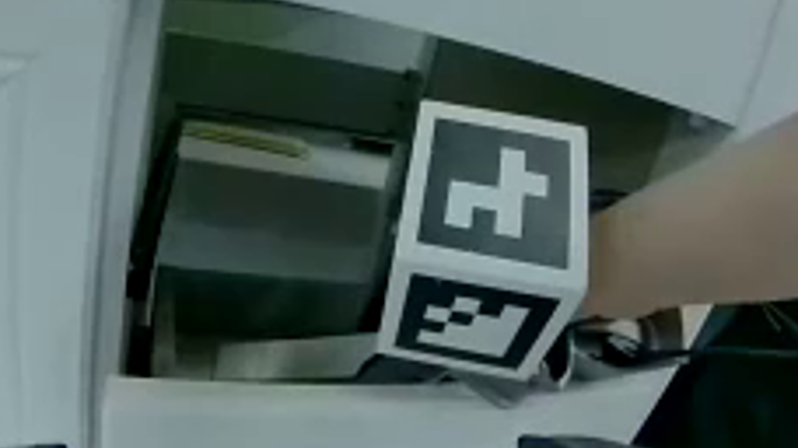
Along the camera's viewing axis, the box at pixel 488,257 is 15.6 cm out.
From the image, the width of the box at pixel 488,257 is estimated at 6.0 cm.
